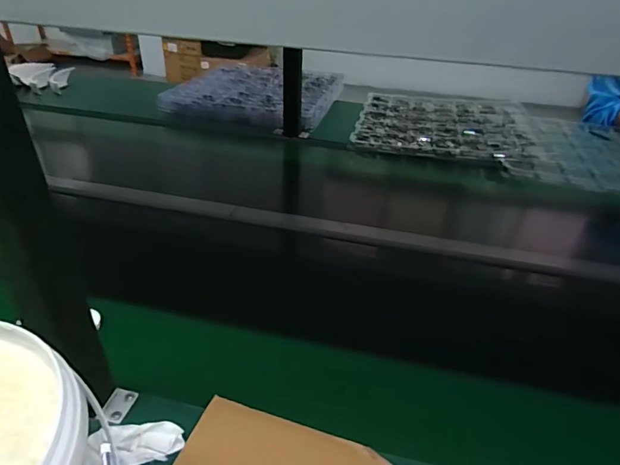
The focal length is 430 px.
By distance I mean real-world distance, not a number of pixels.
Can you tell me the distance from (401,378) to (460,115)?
0.877 m

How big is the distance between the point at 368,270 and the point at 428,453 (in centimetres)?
59.9

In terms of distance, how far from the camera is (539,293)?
3.881 ft

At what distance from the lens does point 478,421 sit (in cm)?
121.5

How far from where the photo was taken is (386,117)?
1359mm

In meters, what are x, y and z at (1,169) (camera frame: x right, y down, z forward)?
(-0.230, -0.047, 0.319)

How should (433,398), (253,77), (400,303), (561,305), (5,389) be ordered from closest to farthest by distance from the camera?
1. (5,389)
2. (561,305)
3. (433,398)
4. (400,303)
5. (253,77)

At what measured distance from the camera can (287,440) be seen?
0.466 metres

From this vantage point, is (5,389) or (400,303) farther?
(400,303)

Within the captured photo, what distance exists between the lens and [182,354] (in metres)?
0.633

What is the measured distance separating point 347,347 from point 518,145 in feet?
2.819

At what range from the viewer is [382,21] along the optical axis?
0.229 m

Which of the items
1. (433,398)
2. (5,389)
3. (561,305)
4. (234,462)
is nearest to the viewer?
(5,389)

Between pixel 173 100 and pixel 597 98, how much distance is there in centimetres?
139.4

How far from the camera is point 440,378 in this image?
4.373 ft

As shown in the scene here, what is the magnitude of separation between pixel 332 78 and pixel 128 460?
4.774 ft

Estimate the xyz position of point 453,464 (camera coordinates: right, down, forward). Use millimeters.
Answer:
(406, 654, 1206)

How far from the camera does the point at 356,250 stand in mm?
1522

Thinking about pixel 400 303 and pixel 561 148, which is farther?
pixel 400 303

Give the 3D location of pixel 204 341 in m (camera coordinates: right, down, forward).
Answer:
(-0.160, 0.166, 0.649)

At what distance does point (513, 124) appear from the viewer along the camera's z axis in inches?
50.14

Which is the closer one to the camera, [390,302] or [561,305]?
[561,305]

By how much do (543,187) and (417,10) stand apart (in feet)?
3.118
